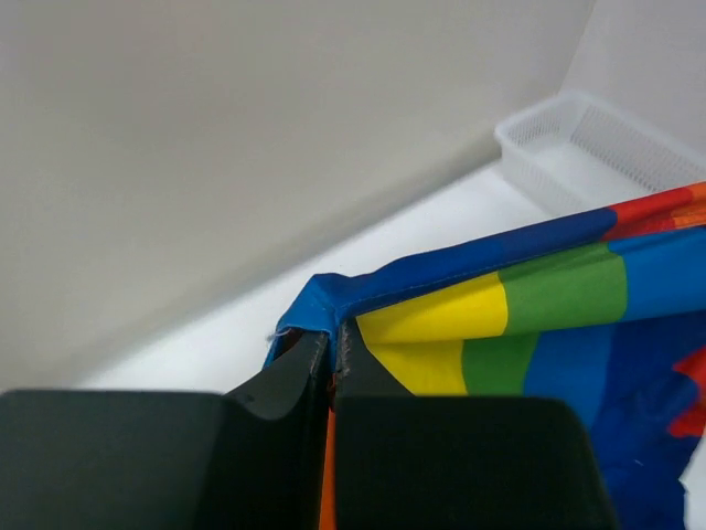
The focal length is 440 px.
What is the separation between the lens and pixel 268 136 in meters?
0.548

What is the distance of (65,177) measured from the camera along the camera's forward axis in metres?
0.429

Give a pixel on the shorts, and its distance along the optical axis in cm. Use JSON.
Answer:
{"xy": [530, 282], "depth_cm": 16.4}

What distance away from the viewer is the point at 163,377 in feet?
2.152

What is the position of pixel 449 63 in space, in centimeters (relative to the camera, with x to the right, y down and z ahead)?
(14.9, -31.7, 66.5)

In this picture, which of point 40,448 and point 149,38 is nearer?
point 40,448

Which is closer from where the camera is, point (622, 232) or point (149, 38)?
point (622, 232)

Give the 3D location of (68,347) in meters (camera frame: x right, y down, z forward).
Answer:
(-0.381, 0.105, 0.576)

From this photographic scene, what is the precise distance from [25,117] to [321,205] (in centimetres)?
40.7

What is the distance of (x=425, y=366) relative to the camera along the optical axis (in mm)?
179

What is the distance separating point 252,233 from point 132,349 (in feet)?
0.833

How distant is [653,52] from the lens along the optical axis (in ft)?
2.510

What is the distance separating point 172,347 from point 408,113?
52.8cm

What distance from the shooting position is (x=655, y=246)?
0.600 feet

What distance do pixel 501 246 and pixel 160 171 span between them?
0.440m

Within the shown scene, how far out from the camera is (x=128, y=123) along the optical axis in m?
0.432

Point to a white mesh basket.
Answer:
[596, 137]

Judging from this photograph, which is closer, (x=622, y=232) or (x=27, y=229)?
(x=622, y=232)

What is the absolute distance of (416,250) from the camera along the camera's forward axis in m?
0.799
